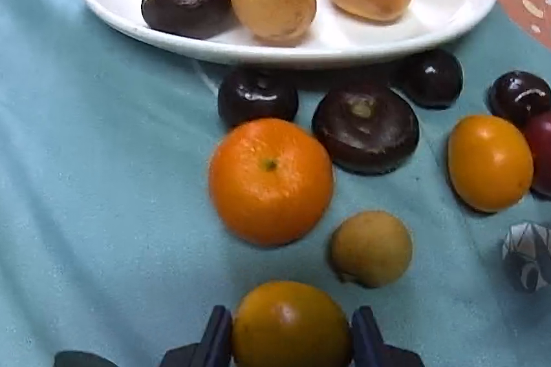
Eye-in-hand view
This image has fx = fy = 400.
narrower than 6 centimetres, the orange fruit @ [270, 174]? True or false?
True
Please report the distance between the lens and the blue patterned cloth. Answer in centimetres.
14.8
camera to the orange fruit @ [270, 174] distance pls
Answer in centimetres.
12.8
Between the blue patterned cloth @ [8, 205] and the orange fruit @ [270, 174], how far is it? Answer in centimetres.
12.4
